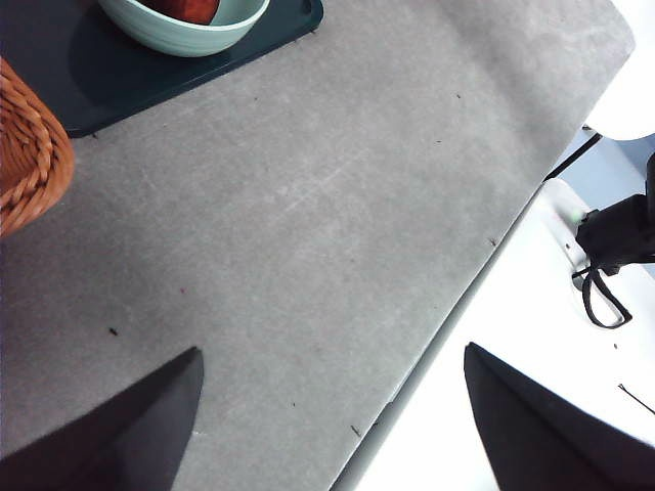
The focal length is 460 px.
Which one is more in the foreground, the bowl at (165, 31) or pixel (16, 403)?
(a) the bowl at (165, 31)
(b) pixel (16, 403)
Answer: b
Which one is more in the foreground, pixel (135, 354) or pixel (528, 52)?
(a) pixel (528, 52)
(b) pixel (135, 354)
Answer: b
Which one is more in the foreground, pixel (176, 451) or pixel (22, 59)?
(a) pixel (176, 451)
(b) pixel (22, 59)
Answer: a
